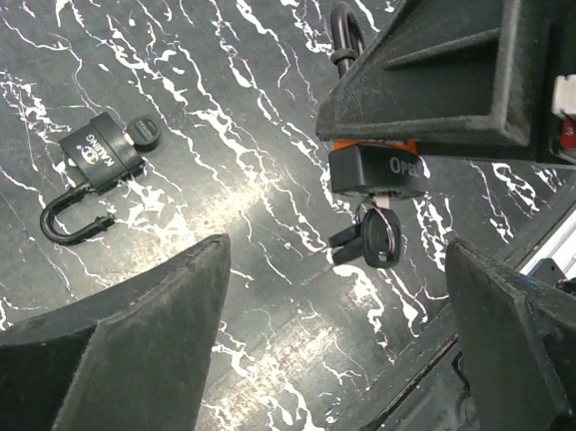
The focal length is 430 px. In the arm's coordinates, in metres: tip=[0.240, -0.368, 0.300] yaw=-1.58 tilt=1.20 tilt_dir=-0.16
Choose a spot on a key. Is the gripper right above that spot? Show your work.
Key: at (380, 223)
Where the gripper would land: (228, 295)
Gap right in the picture ≈ 0.021 m
Gap up in the picture ≈ 0.011 m
Picture right, in the arm's axes = (cos(yaw), sin(yaw)) = (cos(-1.58), sin(-1.58)) = (-0.009, -1.000)
Picture up, in the arm's axes = (-sin(yaw), cos(yaw)) = (1.000, -0.009)
Move = gap right × picture right + gap up × picture up = 0.021 × (-0.009, -1.000) + 0.011 × (1.000, -0.009) = (0.011, -0.021) m
Goal = tip + move = (0.240, -0.368) + (0.011, -0.021) = (0.251, -0.389) m
Distance to move = √(0.011² + (-0.021)²) = 0.024 m
Lined up (within 0.02 m)? 0.024 ≥ 0.02, so no
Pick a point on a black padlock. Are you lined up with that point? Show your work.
Black padlock: at (102, 151)
Where the gripper would land: (228, 295)
Gap right in the picture ≈ -0.121 m
Gap up in the picture ≈ 0.118 m
Picture right, in the arm's axes = (cos(yaw), sin(yaw)) = (cos(-1.58), sin(-1.58)) = (-0.009, -1.000)
Picture up, in the arm's axes = (-sin(yaw), cos(yaw)) = (1.000, -0.009)
Move = gap right × picture right + gap up × picture up = -0.121 × (-0.009, -1.000) + 0.118 × (1.000, -0.009) = (0.119, 0.120) m
Goal = tip + move = (0.240, -0.368) + (0.119, 0.120) = (0.359, -0.248) m
Distance to move = √(0.119² + 0.120²) = 0.169 m
Lined up (within 0.02 m)? 0.169 ≥ 0.02, so no
